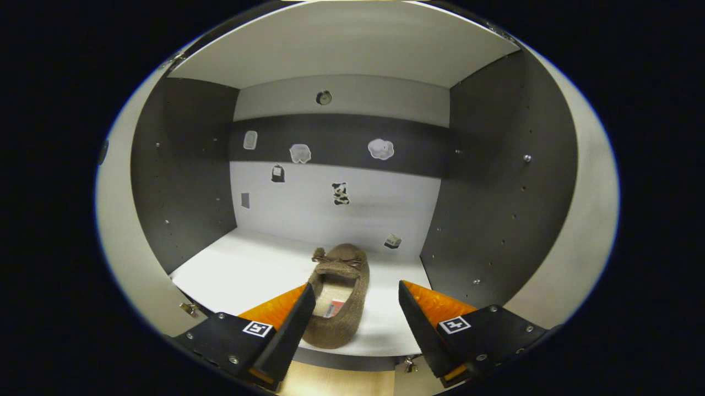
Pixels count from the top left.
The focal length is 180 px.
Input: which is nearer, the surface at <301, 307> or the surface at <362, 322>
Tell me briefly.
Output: Going with the surface at <301, 307>.
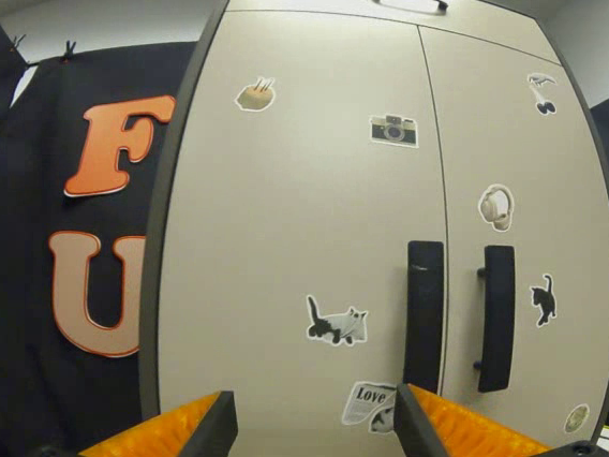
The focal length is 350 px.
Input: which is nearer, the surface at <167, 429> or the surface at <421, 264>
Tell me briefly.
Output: Going with the surface at <167, 429>.
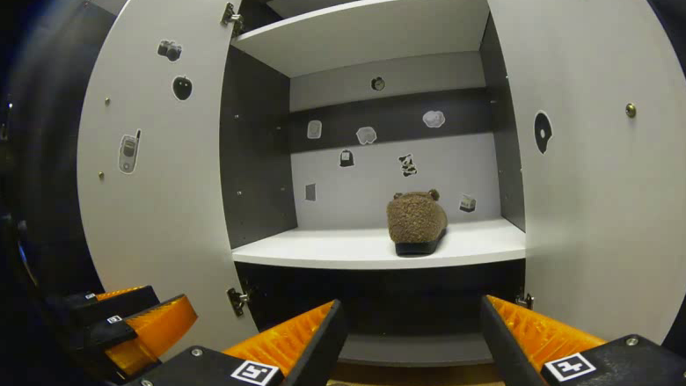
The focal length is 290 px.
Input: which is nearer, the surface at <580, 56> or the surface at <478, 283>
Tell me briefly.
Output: Going with the surface at <580, 56>.
